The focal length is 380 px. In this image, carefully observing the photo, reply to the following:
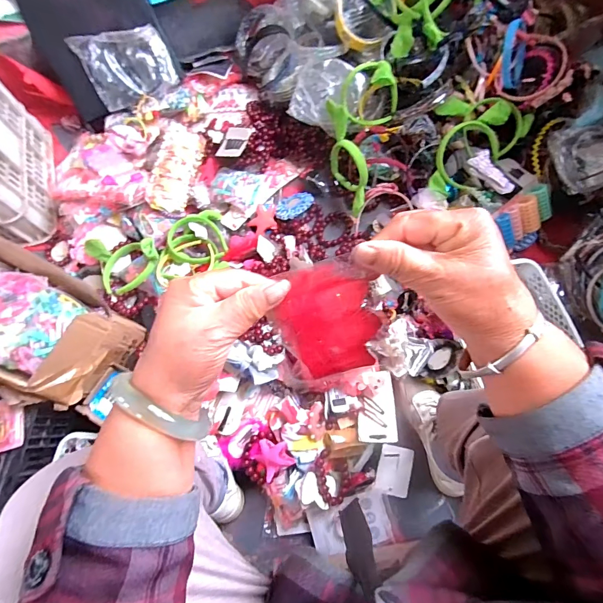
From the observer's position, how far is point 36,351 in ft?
1.831

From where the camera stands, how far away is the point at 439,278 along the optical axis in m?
0.223

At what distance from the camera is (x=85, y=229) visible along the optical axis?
82.9cm

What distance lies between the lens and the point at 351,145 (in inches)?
30.96

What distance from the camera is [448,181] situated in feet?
2.596

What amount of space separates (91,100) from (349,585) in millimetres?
1124

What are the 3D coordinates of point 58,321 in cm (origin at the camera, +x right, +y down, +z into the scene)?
(-37.2, 3.1, 57.5)

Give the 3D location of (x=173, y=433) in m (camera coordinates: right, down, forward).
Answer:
(-0.084, 0.086, 0.246)

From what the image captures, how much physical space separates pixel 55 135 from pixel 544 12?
1.271m

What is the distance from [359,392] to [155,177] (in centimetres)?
64.4

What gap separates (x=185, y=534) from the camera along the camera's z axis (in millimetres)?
257

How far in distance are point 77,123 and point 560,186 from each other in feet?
4.007

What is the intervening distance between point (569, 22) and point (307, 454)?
44.82 inches

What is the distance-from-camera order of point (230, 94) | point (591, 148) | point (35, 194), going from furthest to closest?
point (230, 94)
point (35, 194)
point (591, 148)

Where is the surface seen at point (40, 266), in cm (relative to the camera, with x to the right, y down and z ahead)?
(-43.6, -5.8, 62.8)

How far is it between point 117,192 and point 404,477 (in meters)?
0.818

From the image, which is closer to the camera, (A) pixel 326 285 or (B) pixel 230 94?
(A) pixel 326 285

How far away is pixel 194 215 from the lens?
0.855 meters

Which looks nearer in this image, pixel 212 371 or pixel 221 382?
pixel 212 371

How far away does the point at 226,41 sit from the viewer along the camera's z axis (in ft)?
3.358

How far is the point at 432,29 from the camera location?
2.355 ft

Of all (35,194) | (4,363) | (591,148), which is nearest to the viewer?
(4,363)

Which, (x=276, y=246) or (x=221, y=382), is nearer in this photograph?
(x=221, y=382)
